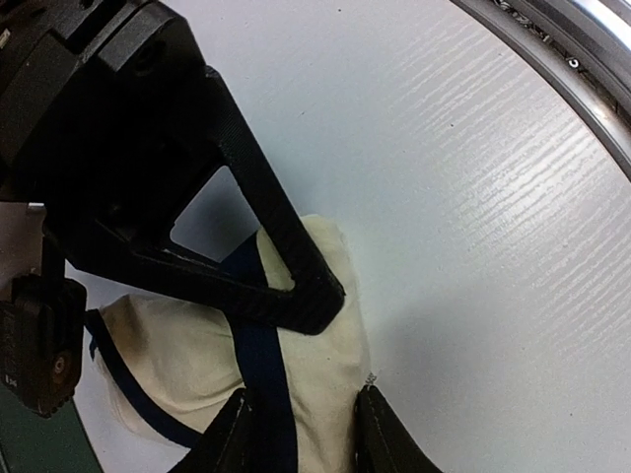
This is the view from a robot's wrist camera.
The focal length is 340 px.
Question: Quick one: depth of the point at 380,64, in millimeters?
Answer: 119 millimeters

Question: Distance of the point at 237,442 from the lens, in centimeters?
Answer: 6.8 centimeters

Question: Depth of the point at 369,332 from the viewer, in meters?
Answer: 0.110 meters

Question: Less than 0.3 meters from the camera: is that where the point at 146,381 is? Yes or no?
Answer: yes

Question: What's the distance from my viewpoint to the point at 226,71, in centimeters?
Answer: 16.3 centimeters

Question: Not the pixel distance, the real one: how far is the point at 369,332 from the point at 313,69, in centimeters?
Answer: 10.9 centimeters

